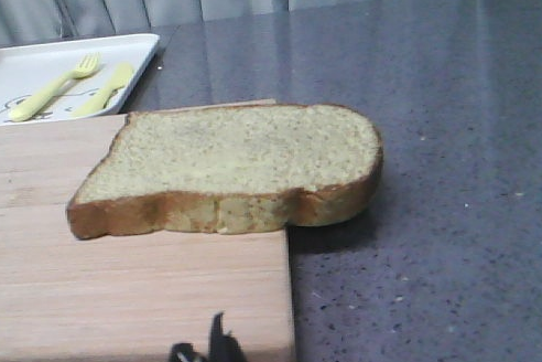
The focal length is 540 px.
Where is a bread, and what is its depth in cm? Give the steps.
Pixel: (259, 168)
Opposite edges: (89, 175), (382, 164)
Span in pixels = √((382 - 89)² + (175 - 164)²) = 293 px
Real span ≈ 14.0 cm
Distance = focal length × real span / span in pixels = 540 × 14.0 / 293 = 25.8 cm
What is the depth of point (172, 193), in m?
0.244
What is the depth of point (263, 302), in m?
0.199
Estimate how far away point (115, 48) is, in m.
0.619
